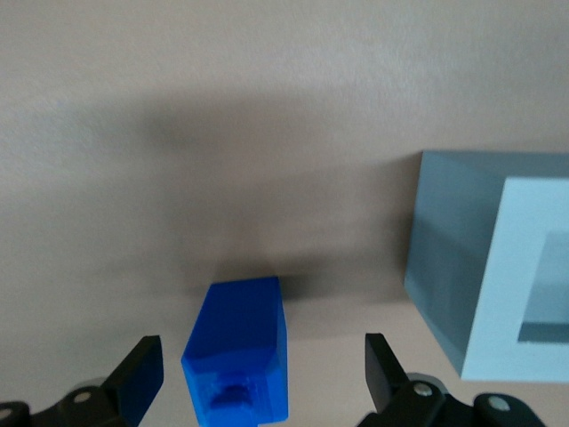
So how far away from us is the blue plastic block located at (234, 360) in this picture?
Approx. 15.6 centimetres.
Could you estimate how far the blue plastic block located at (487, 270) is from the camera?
Approx. 13.2 centimetres.
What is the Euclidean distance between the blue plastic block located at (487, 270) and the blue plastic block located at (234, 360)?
Approx. 11.4 centimetres.
